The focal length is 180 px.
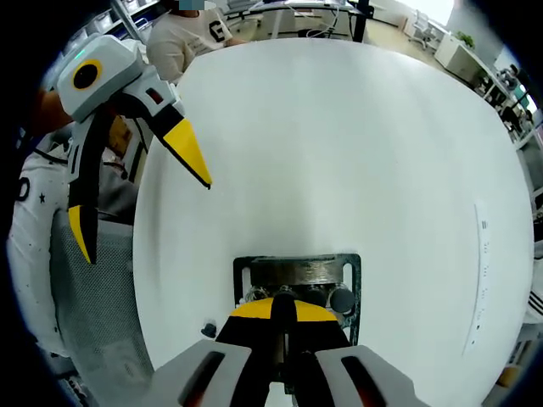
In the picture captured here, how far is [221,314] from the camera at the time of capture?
0.185 metres

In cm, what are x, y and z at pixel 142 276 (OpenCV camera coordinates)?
(-20.6, 9.3, 20.4)

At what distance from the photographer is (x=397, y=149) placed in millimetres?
204

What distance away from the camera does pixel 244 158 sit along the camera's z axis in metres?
0.221

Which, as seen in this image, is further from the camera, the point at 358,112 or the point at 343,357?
the point at 358,112

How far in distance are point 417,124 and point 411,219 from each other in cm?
17.6

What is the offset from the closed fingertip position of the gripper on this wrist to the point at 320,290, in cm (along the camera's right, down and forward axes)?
(2.7, -0.5, 0.1)

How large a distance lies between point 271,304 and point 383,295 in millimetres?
152

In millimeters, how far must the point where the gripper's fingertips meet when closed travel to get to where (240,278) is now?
77

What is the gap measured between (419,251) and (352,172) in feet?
0.444

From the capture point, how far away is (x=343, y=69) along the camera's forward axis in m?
0.246

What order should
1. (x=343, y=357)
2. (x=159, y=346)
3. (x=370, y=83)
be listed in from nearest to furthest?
(x=343, y=357), (x=159, y=346), (x=370, y=83)

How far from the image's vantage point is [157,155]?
0.793 ft

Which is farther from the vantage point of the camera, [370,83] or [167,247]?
[370,83]

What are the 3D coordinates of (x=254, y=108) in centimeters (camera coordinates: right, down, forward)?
(-3.7, -16.4, 23.8)

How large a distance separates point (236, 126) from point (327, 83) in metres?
0.173

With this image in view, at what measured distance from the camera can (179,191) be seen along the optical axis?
222 mm

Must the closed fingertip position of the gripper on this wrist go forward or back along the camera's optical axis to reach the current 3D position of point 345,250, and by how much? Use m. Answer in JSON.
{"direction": "forward", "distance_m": 0.061}

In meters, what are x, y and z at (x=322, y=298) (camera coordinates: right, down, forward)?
(0.032, 0.062, 0.121)

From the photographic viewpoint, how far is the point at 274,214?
0.665 feet

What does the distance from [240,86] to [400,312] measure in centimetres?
42.2

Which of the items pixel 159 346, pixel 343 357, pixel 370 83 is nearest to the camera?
pixel 343 357

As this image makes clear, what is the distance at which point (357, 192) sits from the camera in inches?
7.80

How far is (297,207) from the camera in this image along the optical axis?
0.202m

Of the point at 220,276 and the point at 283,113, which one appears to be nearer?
the point at 220,276

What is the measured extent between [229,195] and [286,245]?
9.1 cm

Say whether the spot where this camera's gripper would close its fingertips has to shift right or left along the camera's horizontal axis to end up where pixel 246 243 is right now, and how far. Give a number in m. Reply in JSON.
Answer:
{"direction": "left", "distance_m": 0.041}
